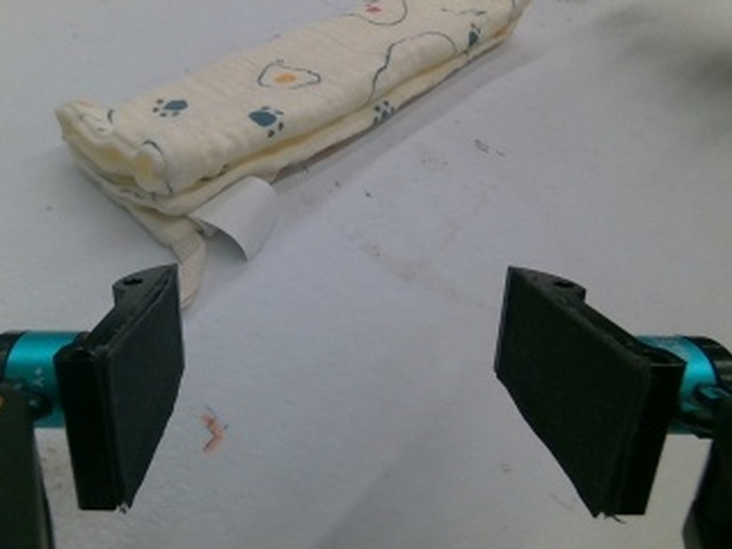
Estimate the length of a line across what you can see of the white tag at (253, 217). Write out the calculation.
Real size ≈ 2.5 cm
Edges: (218, 195), (272, 230)
Apparent size = √((272 − 218)² + (230 − 195)²) = 64 px
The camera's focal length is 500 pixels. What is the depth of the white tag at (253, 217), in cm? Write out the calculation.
Depth = focal length × real size ÷ apparent size = 500 × 2.5 ÷ 64 = 19.5 cm
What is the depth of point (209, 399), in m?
0.152
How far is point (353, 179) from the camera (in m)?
0.223
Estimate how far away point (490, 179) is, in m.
0.233
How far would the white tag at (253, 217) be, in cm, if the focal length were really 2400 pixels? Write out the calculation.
Depth = focal length × real size ÷ apparent size = 2400 × 2.5 ÷ 64 = 93.8 cm
